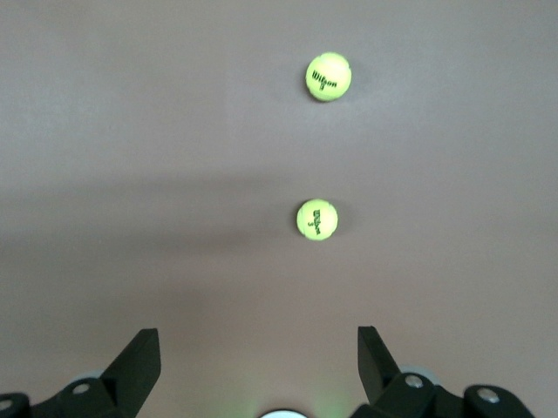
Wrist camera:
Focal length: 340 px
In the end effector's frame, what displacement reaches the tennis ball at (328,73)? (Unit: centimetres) Shift 8.4 cm right, 22.3 cm up and 36.4 cm forward.
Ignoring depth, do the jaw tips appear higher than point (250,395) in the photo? Yes.
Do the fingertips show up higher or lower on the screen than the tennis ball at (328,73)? The fingertips are lower in the photo.
